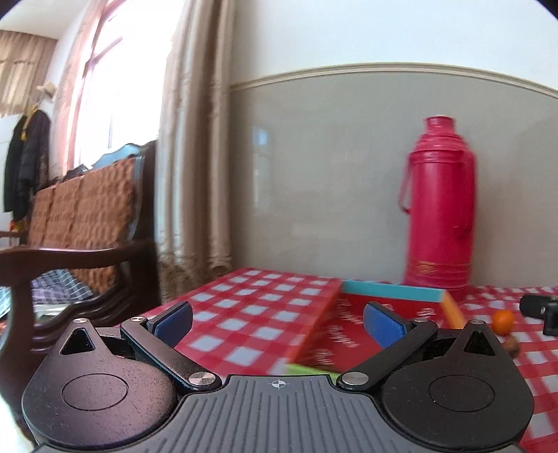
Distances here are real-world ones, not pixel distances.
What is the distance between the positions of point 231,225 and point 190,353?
1.650 feet

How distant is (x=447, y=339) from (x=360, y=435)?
2.35 inches

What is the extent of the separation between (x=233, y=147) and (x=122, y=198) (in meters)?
0.387

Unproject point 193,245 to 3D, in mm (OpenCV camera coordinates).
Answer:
(-219, 13, 642)

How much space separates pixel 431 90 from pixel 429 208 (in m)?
0.337

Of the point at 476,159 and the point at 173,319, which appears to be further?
the point at 476,159

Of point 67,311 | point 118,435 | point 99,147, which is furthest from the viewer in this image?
point 99,147

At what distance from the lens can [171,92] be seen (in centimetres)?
59.1

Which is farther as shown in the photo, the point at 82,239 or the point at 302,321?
the point at 82,239

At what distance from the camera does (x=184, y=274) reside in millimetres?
625

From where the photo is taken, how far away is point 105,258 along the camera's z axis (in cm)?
54.8

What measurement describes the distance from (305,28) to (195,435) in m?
0.871

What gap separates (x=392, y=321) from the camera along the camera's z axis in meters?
0.105

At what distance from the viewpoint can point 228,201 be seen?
0.689m

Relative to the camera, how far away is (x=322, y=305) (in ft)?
0.958

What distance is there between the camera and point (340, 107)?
57.9 cm

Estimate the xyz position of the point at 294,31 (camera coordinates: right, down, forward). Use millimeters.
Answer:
(47, -633, 597)

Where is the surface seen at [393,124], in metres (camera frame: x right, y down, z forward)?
(0.272, -0.277, 0.534)

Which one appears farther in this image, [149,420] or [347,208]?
[347,208]

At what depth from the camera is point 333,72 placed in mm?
570

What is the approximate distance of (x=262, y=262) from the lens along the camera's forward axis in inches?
28.22

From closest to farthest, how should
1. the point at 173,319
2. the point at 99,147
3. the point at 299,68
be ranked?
the point at 173,319, the point at 299,68, the point at 99,147

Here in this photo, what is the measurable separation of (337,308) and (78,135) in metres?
1.924
